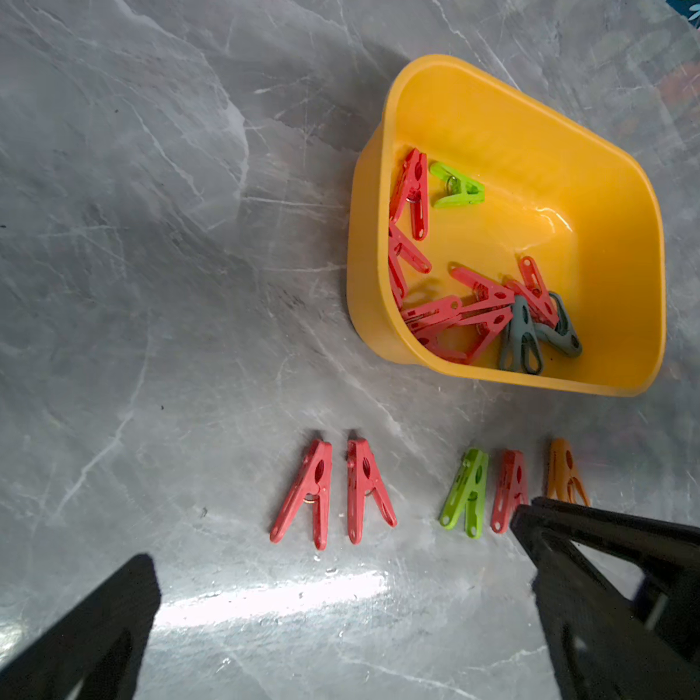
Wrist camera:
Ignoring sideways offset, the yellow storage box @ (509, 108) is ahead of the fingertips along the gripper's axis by 22 centimeters.
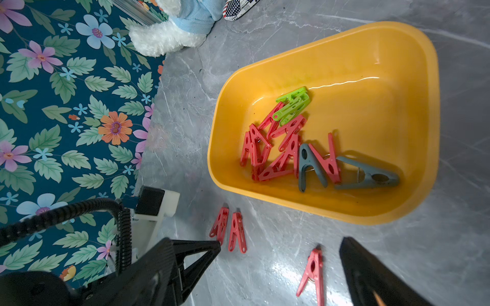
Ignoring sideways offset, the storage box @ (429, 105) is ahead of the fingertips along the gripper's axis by 6 centimeters.
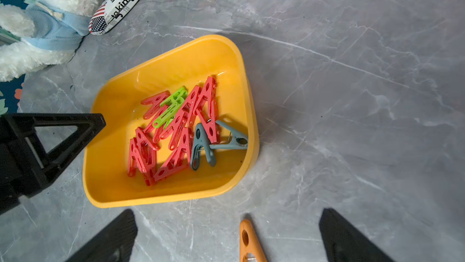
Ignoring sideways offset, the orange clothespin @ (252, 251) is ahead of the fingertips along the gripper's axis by 5 centimeters.
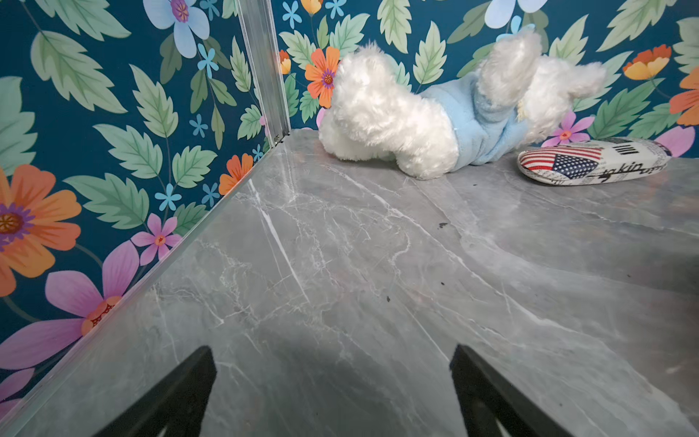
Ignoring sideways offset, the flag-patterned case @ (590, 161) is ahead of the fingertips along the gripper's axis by 20 centimeters.
